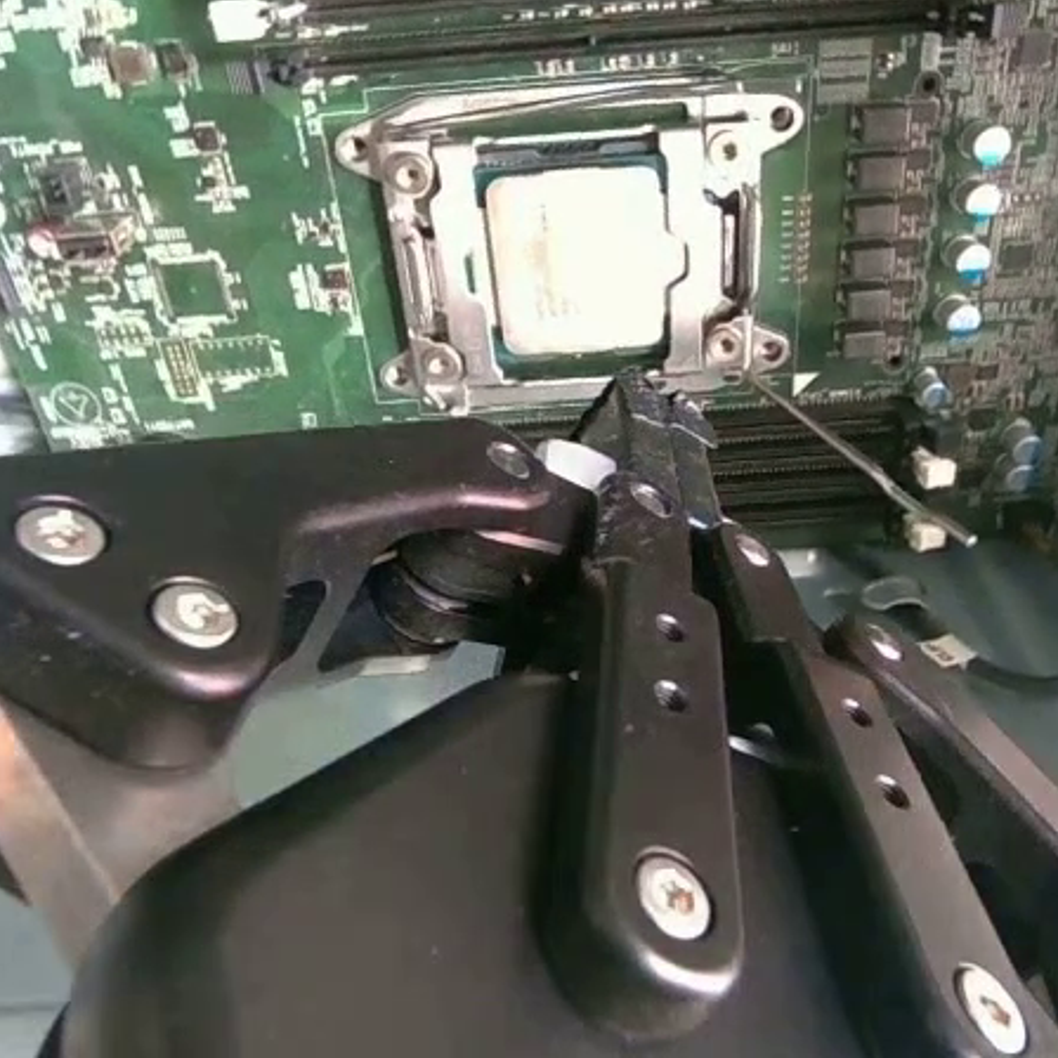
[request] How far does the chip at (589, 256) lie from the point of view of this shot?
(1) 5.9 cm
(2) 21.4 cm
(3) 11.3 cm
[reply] (2) 21.4 cm
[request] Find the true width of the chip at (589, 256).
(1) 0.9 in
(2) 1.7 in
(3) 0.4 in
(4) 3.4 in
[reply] (2) 1.7 in
